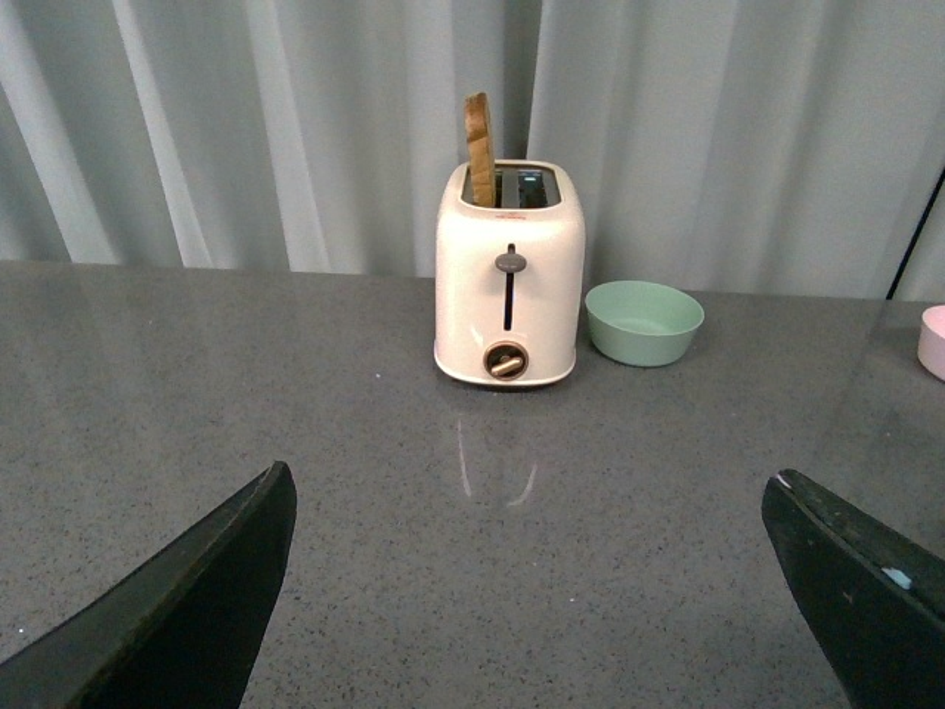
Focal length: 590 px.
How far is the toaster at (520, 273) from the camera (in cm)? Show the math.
True size ~ 12.4 cm
Opposite edges: (435, 272), (581, 274)
Size in pixels = sqrt((581 - 435)**2 + (274 - 272)**2) = 146 px
Depth = focal length * true size / size in pixels = 590 * 12.4 / 146 = 50.1 cm
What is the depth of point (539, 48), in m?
0.608
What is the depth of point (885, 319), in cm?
69.4
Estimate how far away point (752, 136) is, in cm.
66.2
